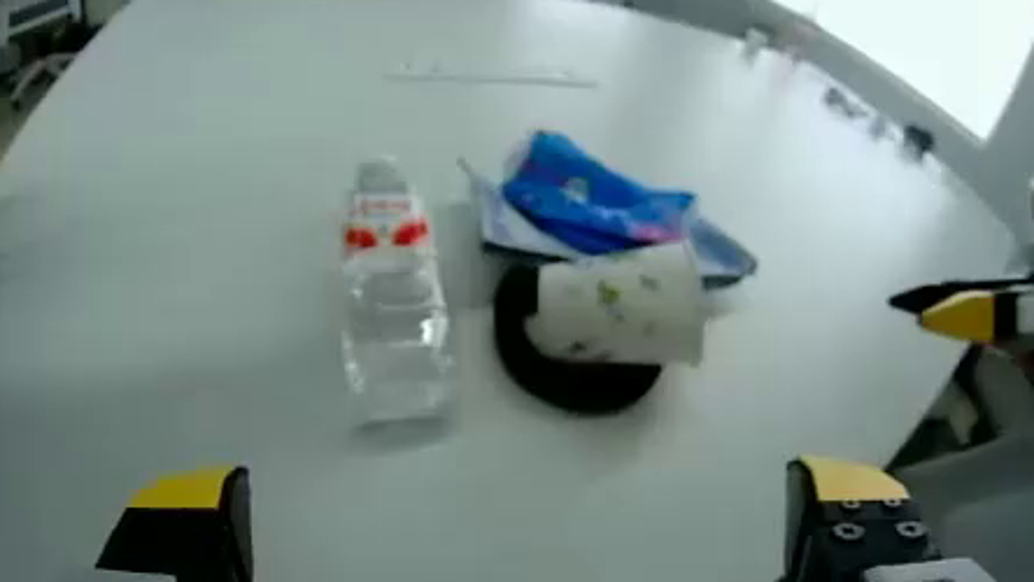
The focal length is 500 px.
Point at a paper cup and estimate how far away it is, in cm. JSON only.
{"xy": [629, 306], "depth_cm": 23.3}
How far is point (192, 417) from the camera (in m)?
0.199
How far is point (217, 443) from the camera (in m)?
0.195
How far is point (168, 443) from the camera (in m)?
0.186
